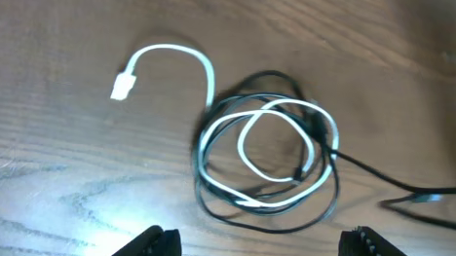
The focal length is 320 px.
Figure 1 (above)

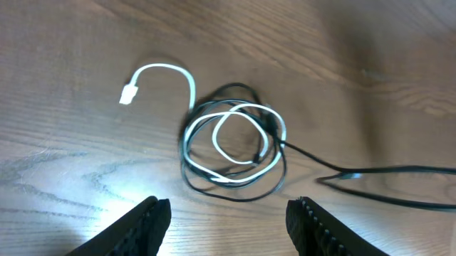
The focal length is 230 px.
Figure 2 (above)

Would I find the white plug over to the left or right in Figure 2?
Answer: Left
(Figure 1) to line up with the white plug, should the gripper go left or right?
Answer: Left
